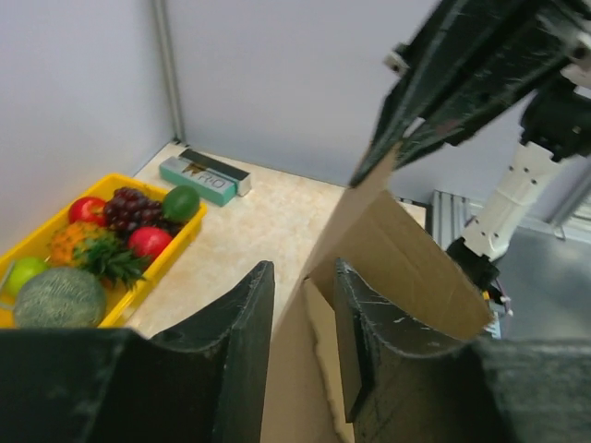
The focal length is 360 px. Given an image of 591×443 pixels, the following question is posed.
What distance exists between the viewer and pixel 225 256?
732 mm

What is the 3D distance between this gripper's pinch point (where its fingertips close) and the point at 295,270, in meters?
0.579

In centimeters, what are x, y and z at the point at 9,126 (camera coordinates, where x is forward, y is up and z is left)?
(56.8, 15.2, 46.2)

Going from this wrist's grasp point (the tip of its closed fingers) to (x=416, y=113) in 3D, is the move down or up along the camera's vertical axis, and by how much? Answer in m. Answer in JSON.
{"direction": "up", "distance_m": 0.078}

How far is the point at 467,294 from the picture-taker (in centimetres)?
14.9

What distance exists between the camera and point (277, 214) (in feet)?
2.724

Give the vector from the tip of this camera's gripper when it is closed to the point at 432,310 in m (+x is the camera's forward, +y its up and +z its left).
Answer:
(-0.008, -0.016, -0.051)

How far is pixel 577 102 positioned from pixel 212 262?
24.74 inches

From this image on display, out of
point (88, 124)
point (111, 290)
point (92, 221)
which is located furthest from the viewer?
point (88, 124)

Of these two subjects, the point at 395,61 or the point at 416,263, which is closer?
the point at 416,263

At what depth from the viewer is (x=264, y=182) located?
0.908m

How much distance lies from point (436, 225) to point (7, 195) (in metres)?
0.846

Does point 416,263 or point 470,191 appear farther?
point 470,191

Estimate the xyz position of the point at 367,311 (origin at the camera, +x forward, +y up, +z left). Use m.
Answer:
(0.090, -0.022, -0.017)

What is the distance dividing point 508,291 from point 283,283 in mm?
457

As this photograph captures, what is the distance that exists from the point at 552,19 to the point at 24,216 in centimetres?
77.0

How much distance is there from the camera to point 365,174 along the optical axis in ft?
0.688

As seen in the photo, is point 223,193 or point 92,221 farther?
point 223,193

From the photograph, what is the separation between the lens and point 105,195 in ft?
2.527

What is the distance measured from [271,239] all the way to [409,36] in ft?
1.638

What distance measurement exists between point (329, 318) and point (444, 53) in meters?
0.144

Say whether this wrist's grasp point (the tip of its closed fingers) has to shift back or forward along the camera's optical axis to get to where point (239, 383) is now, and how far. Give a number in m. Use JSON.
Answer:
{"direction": "back", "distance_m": 0.076}

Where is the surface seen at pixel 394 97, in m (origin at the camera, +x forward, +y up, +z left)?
(0.223, 0.077, -0.059)

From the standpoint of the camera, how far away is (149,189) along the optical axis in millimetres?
760

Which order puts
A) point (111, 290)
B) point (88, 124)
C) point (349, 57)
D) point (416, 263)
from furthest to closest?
point (349, 57), point (88, 124), point (111, 290), point (416, 263)

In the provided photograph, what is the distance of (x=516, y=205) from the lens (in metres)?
0.524

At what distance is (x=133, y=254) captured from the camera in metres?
0.620
